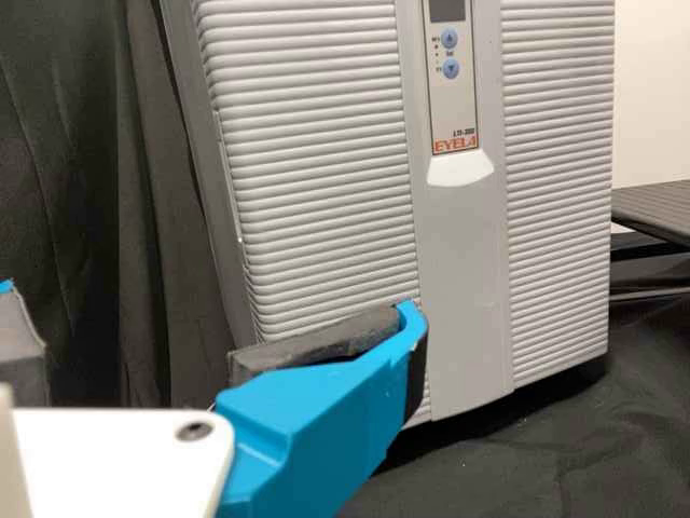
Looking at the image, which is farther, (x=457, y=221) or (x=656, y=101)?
(x=656, y=101)

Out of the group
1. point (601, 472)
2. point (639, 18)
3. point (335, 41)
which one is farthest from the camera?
point (639, 18)

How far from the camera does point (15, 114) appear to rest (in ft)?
1.645

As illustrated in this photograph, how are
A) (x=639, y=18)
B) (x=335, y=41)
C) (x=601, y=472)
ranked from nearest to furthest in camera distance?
(x=335, y=41) → (x=601, y=472) → (x=639, y=18)

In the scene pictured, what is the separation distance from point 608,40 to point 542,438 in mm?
322

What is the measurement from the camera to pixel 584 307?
424 mm

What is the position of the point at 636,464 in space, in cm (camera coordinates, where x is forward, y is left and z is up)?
(37.6, -22.9, -16.2)

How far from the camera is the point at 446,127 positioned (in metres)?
0.337

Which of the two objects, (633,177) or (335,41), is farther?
(633,177)

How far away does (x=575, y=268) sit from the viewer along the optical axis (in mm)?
408

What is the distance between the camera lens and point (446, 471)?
0.389 m

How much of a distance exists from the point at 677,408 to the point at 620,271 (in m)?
0.264

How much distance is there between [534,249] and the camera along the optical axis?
387mm

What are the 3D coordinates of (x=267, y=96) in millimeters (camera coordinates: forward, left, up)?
(292, 44, 96)

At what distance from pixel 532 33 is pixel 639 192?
31.2cm

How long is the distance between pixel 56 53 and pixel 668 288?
2.477ft

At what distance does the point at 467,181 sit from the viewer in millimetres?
349

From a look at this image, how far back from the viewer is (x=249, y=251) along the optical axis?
1.036 ft

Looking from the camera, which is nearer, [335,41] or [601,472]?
[335,41]

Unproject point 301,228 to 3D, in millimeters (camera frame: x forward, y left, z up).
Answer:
(316, 26, 18)

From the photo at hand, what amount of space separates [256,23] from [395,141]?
0.112 metres

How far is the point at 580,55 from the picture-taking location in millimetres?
365

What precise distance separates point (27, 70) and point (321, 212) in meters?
0.390
